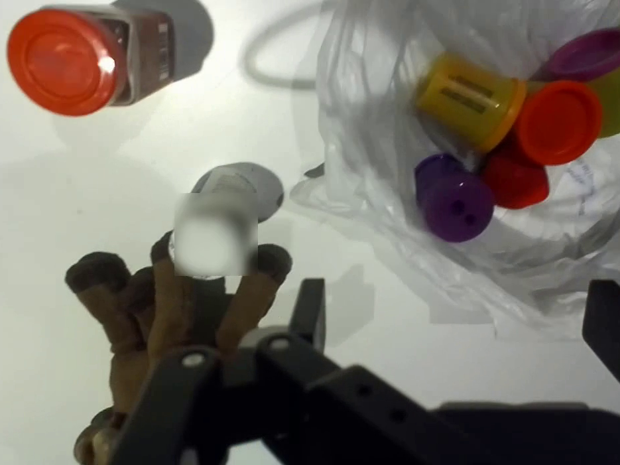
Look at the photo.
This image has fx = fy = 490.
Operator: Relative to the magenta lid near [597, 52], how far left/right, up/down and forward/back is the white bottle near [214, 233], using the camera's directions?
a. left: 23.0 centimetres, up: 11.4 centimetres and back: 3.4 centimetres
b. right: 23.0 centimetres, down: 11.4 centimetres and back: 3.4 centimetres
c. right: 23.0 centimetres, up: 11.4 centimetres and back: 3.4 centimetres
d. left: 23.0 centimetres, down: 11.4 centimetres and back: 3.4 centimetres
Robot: d. left: 23.0 centimetres, down: 11.4 centimetres and back: 3.4 centimetres
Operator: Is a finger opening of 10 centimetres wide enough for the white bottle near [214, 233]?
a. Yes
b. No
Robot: a. Yes
